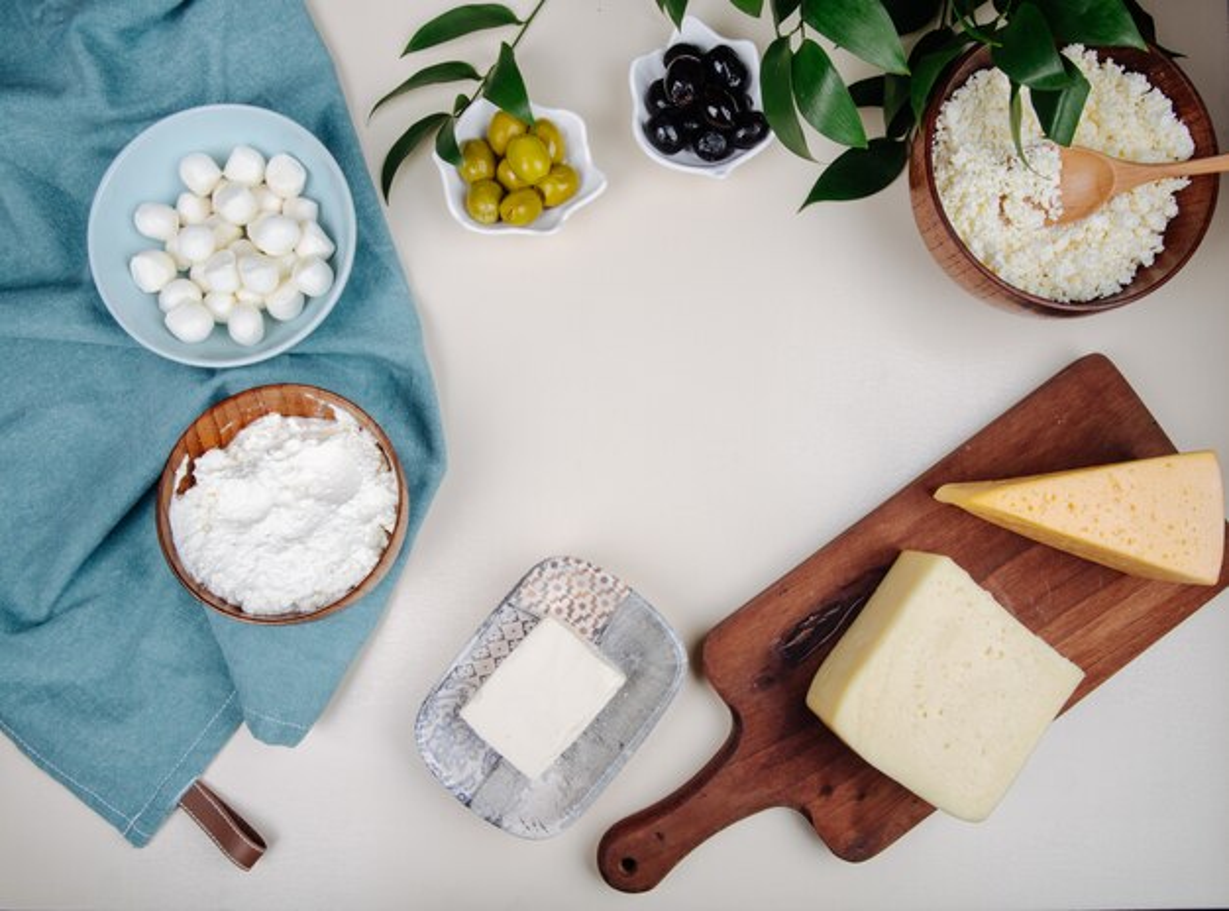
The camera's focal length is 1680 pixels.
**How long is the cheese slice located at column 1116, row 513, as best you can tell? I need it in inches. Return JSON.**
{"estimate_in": 5.5}

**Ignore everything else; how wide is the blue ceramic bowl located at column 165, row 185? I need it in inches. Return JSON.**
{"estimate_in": 5.0}

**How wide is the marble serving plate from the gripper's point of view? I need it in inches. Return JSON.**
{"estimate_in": 3.8}

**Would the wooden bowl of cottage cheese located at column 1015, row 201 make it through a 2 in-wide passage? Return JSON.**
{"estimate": false}

